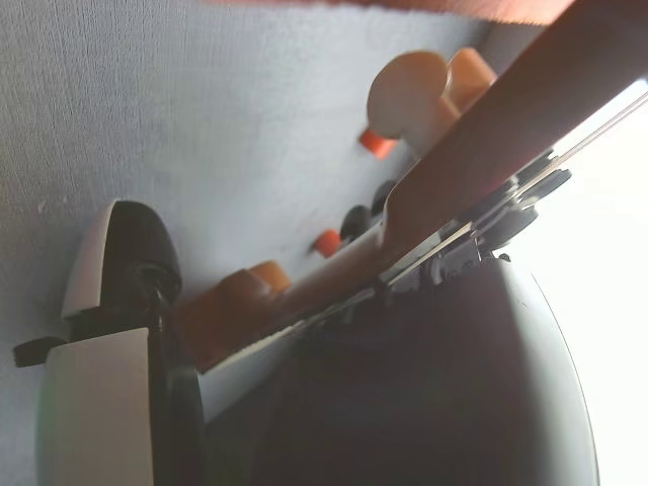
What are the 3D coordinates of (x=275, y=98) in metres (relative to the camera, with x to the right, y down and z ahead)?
(-0.036, -0.081, 0.174)

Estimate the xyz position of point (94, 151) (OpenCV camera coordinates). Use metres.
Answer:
(-0.096, -0.039, 0.126)

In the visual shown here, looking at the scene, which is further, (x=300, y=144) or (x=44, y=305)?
(x=300, y=144)

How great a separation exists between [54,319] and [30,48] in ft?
0.428

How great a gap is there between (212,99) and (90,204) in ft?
0.226

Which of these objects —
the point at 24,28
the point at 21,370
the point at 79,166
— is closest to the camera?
the point at 24,28

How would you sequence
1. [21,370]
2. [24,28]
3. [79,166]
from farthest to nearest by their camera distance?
[21,370], [79,166], [24,28]

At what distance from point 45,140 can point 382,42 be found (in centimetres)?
18.2

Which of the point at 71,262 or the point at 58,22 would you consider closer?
the point at 58,22

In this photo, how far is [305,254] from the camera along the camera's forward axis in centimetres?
35.4

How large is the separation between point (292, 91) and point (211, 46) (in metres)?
0.054

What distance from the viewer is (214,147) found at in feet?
0.547

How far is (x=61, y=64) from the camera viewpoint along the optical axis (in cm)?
10.0

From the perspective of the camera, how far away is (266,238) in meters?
0.269

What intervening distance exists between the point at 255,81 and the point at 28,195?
10.4cm

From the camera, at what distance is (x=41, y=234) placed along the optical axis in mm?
131

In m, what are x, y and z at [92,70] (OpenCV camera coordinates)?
(-0.084, -0.061, 0.108)

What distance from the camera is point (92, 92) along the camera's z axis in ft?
0.368

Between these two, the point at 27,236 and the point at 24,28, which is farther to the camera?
the point at 27,236

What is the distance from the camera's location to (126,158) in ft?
0.449

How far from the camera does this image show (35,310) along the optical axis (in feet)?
0.500

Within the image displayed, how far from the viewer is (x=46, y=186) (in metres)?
0.121

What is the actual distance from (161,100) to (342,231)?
0.268 metres
